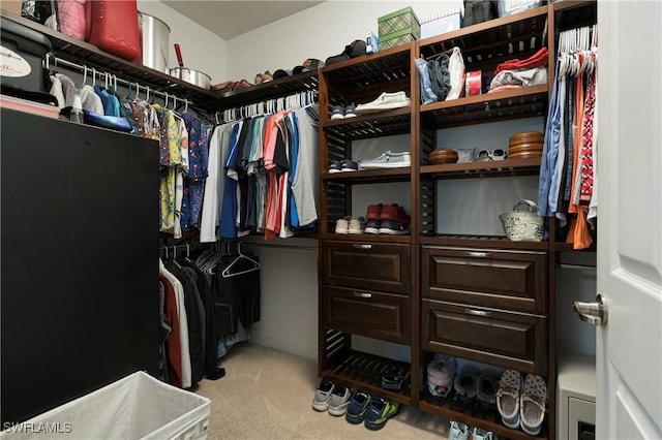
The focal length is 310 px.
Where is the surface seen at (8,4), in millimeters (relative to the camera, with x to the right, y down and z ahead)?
(-1431, -958, 1392)

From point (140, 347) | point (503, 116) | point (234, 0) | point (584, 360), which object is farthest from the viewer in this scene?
point (234, 0)

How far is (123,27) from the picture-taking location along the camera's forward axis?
177cm

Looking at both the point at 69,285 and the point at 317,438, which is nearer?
the point at 69,285

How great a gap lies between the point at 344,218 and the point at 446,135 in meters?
0.81

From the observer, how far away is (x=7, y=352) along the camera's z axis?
2.94ft

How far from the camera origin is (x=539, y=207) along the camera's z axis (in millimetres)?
1304

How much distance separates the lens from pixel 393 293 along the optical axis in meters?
1.65

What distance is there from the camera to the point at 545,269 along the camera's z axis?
1.32 metres

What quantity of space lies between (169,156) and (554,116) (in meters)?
2.01

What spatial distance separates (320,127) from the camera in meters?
1.91

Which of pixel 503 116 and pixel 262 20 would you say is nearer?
pixel 503 116

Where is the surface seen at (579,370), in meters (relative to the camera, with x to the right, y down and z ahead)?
(1.08, 0.65, 1.36)

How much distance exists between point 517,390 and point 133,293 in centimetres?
176

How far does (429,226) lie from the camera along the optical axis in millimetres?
1851

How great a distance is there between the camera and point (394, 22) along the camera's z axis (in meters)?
1.71

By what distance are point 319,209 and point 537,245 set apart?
1.13 metres

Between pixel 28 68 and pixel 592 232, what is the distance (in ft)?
7.55

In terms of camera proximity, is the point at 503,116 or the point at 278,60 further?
the point at 278,60

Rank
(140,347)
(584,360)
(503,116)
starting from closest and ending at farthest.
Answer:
(140,347), (584,360), (503,116)

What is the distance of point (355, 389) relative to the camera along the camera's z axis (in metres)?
1.85

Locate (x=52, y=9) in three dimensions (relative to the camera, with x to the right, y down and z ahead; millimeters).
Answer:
(-1483, -1120, 1667)

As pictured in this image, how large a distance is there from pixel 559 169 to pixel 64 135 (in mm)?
1793
